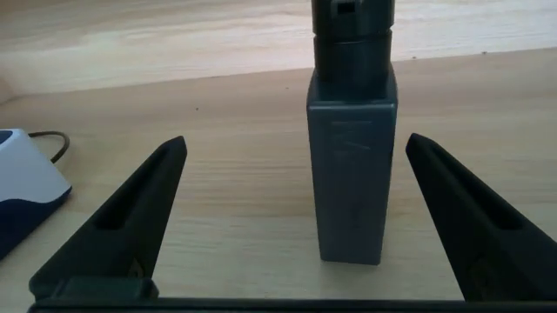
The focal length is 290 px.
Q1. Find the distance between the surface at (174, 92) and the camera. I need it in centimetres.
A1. roughly 42.3 cm

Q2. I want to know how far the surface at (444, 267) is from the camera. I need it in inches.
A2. roughly 5.7 in

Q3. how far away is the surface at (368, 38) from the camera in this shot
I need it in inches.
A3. roughly 4.0 in

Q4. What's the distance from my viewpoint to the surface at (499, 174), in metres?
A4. roughly 0.192 m

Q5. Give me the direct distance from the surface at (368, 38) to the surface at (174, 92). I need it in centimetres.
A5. roughly 37.6 cm

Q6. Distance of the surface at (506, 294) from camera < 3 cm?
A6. no

